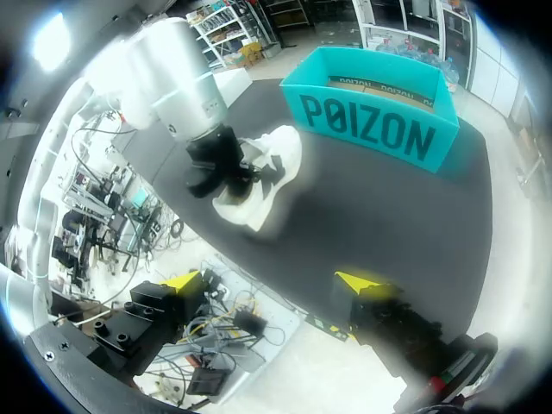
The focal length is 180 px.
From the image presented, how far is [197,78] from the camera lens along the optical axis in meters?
0.18

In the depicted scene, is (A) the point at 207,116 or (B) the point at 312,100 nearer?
(A) the point at 207,116

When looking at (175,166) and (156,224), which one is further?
(156,224)

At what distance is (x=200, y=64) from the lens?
0.17m

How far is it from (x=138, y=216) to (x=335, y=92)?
92.59 inches

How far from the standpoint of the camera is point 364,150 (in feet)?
1.27

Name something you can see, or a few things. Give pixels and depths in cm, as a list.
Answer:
- shoebox (379, 121): 29.1 cm
- shoe (268, 172): 38.4 cm

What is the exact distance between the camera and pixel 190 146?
0.864ft

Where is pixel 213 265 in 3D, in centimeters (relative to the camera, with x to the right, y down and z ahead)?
(-39.3, 39.2, 118.8)

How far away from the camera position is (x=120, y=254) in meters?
2.01

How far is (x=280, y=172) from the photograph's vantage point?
15.95 inches

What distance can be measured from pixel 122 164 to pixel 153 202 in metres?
2.65

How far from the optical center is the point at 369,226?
32.4 cm

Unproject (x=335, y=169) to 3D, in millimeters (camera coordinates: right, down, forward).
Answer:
(154, -92, 400)

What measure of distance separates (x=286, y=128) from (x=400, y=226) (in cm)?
35.3

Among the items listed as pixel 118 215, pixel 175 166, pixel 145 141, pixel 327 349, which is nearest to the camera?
pixel 175 166

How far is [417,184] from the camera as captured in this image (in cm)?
30.7

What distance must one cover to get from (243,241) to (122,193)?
3427 mm
